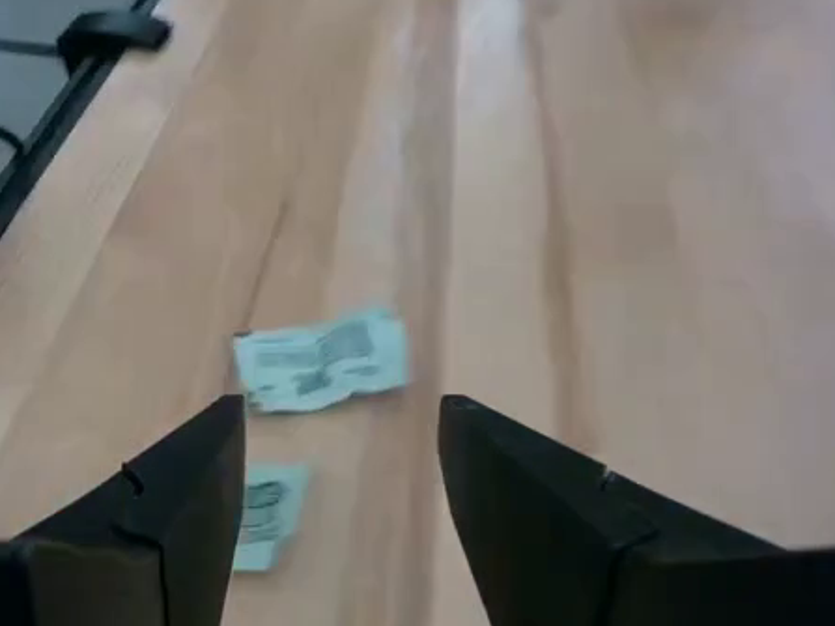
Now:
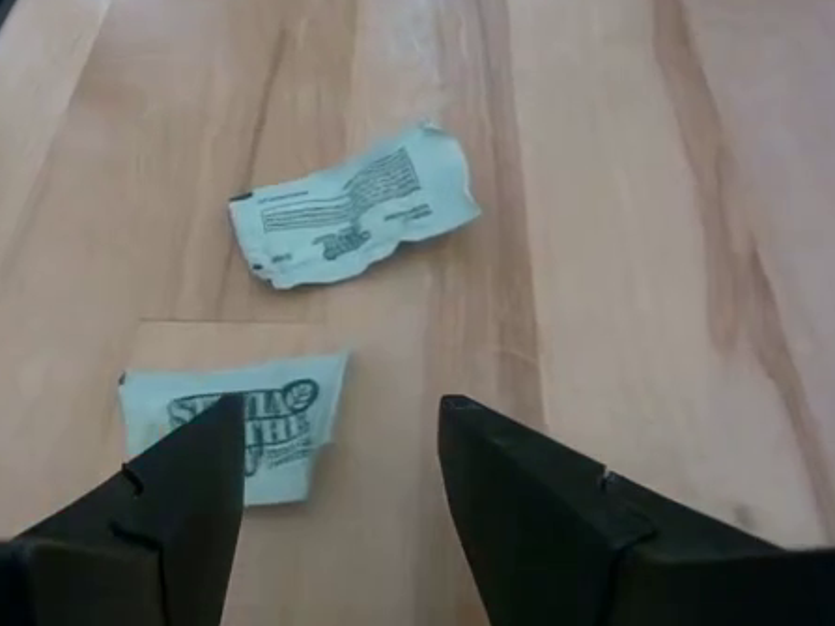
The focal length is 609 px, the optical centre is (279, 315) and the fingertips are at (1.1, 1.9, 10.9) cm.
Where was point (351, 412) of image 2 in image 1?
[308, 510]
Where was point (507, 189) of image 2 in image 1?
[433, 365]
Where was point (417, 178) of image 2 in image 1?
[371, 345]
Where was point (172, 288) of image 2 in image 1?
[182, 396]
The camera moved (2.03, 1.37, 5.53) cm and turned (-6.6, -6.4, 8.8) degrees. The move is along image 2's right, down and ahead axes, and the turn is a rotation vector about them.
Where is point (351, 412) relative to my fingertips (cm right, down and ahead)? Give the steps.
In image 1: (308, 510)
Lens distortion: small
Without the rotation = (308, 510) rotated by (6.6, 6.4, -8.8) degrees = (399, 426)
Shift in x = 399 - 351 = 48 px
Pixels from centre = 399 - 279 = 120 px
Depth = (focal length * move right - pixels from centre * move ahead) / shift = (609 * 2.03 - 120 * 5.53) / 48 = (1236.27 - 663.6) / 48 = 572.67 / 48 = 11.9 cm
Right of the camera = (x - centre x) * depth / focal length = (351 - 279) * 11.9 / 609 = 1.4 cm
Down from the camera = (y - centre y) * depth / focal length = (412 - 315) * 11.9 / 609 = 1.9 cm
Offset = (right, down, depth) - fingertips = (1.4, 1.9, 11.9) - (1.1, 1.9, 10.9) = (0.3, 0.0, 1.0) cm
Between the fingers? maybe
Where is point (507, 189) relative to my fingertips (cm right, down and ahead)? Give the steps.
In image 1: (433, 365)
Lens distortion: small
Without the rotation = (433, 365) rotated by (6.6, 6.4, -8.8) degrees = (508, 265)
Shift in y = 265 - 189 = 76 px
Pixels from centre = 265 - 315 = -50 px
Depth = (focal length * move down - pixels from centre * move ahead) / shift = (609 * 1.37 - (-50) * 5.53) / 76 = (834.33 - (-276.5)) / 76 = 1110.83 / 76 = 14.6 cm
Right of the camera = (x - centre x) * depth / focal length = (507 - 279) * 14.6 / 609 = 5.5 cm
Down from the camera = (y - centre y) * depth / focal length = (189 - 315) * 14.6 / 609 = -3.0 cm
Offset = (right, down, depth) - fingertips = (5.5, -3.0, 14.6) - (1.1, 1.9, 10.9) = (4.4, -4.9, 3.7) cm
Between the fingers? no
